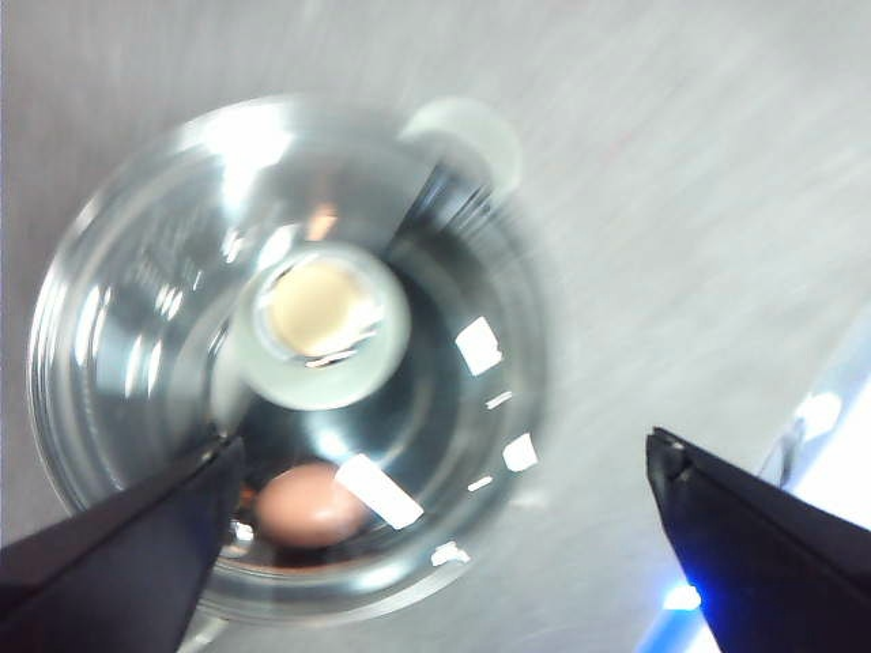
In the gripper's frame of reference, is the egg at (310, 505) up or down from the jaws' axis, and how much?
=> 0.128 m down.
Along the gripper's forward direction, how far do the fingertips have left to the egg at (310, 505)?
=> 0.154 m more.
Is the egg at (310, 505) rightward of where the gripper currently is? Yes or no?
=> No.
